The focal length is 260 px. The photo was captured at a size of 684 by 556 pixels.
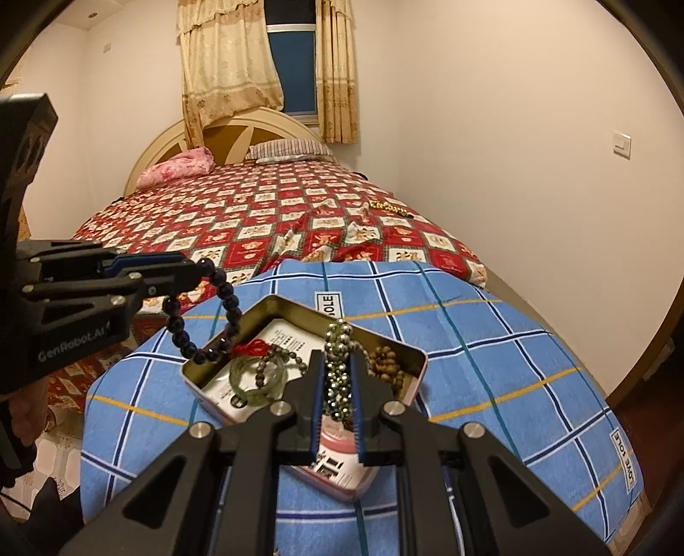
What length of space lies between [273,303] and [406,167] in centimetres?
217.0

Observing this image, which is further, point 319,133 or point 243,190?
point 319,133

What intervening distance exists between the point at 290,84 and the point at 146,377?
7.709ft

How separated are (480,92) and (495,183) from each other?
1.867ft

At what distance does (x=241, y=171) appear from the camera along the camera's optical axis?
1481 mm

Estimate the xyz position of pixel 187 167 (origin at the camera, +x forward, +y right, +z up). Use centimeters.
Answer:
(146.9, -101.5, 86.2)

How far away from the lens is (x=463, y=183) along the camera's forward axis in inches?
55.44

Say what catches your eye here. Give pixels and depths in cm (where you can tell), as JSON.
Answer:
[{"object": "red tassel", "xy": [252, 347], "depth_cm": 26.2}, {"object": "gold bead chain", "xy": [338, 368]}, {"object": "green bangle", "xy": [238, 376]}, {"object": "tin", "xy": [421, 357], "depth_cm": 23.3}]

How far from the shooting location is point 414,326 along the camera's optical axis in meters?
0.315

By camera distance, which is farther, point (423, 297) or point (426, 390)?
point (423, 297)

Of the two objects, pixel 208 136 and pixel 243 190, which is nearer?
pixel 243 190

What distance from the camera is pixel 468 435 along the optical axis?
5.6 cm

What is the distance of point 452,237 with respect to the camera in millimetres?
639

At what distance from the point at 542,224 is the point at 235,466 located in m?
1.368

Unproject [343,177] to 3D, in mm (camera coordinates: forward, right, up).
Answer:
(1176, 46, 548)

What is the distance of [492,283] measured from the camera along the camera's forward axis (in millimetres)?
1330

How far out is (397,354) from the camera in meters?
0.252

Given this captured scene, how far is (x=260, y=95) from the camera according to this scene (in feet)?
5.298
